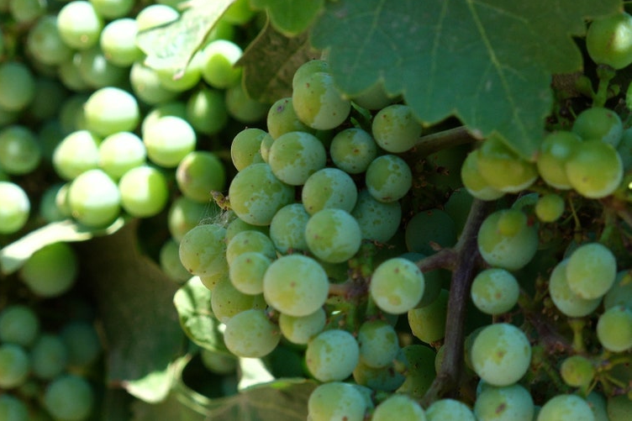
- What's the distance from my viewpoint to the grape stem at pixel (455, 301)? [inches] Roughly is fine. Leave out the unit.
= 10
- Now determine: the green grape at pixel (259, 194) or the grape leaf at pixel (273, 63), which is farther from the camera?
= grape leaf
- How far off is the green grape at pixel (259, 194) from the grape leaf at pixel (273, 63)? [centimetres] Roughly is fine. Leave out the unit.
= 7
